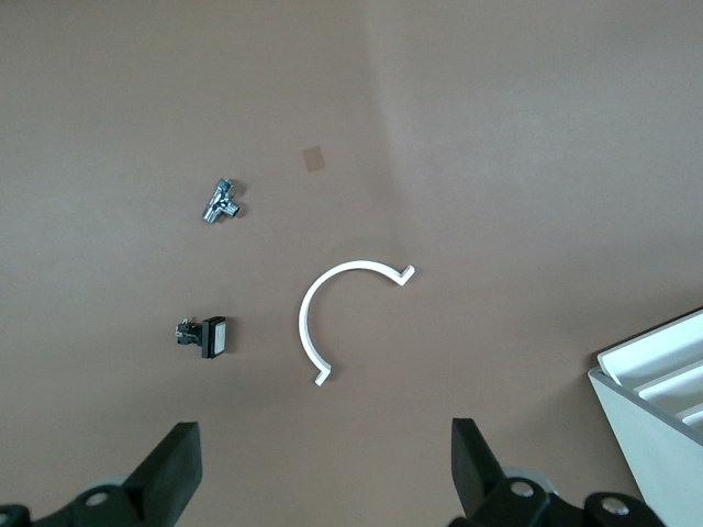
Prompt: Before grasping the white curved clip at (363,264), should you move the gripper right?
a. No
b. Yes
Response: b

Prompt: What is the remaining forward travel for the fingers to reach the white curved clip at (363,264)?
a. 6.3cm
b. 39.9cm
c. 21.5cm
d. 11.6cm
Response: b

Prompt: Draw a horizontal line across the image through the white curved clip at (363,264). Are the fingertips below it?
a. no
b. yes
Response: b

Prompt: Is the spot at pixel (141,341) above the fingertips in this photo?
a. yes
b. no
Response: a

